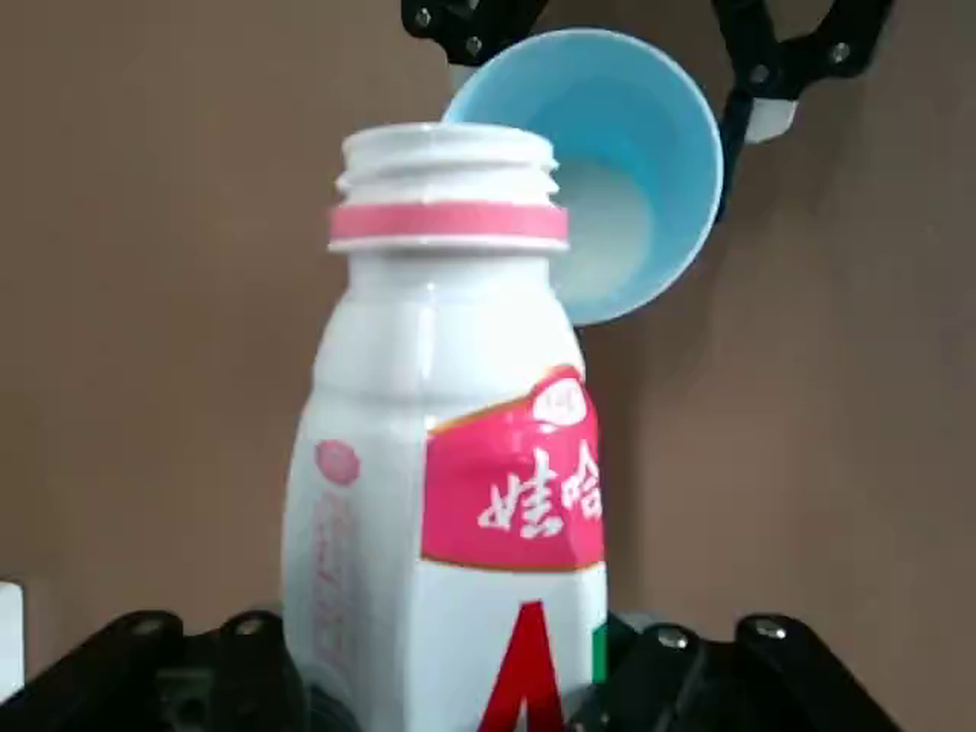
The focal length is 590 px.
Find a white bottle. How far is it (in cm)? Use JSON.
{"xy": [446, 578], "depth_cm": 8.4}
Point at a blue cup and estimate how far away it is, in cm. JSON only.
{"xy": [629, 122], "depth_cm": 16.7}
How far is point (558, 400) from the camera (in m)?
0.087
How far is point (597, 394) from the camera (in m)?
0.233
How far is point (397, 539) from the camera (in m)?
0.084
